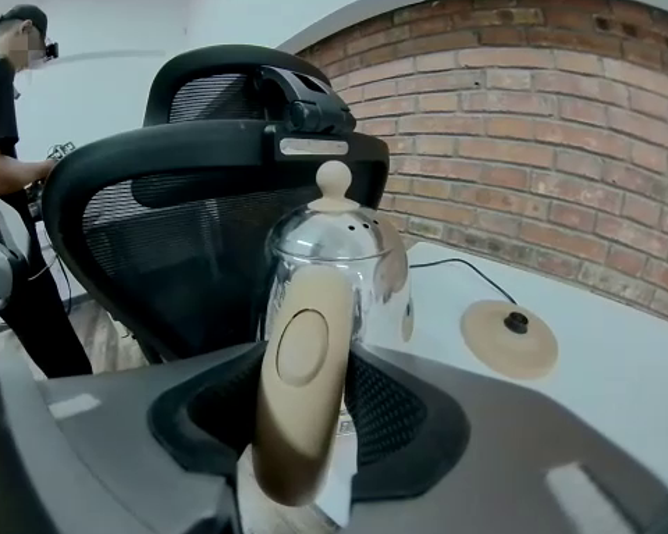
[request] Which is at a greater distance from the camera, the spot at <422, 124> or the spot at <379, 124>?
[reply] The spot at <379, 124>.
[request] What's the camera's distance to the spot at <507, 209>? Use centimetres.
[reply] Roughly 43.1 centimeters.
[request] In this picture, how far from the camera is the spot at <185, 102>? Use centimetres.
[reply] Roughly 16.6 centimeters.
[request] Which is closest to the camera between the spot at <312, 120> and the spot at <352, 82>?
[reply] The spot at <312, 120>.
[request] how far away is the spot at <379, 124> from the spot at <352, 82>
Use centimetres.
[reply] Roughly 18.8 centimeters.
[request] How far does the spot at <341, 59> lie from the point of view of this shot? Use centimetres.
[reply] Roughly 52.8 centimeters.
